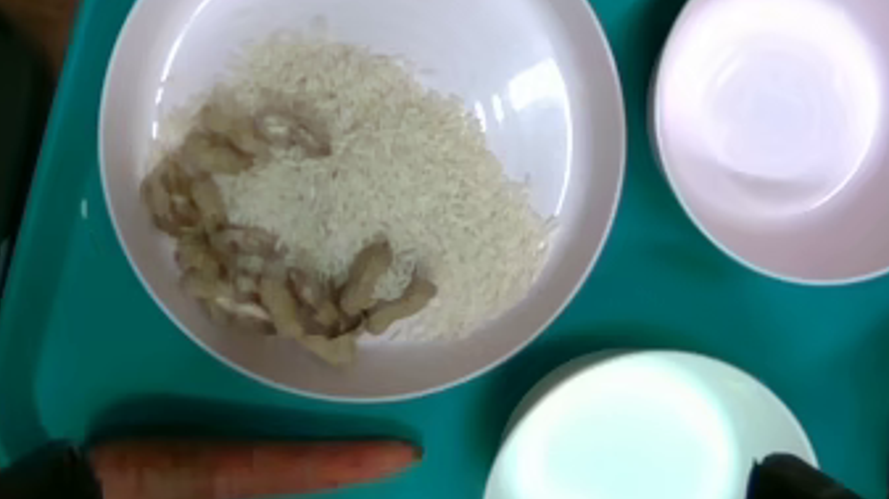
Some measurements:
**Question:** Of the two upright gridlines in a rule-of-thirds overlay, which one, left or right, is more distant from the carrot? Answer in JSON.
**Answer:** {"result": "right"}

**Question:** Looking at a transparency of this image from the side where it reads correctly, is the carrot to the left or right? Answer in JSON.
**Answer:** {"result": "left"}

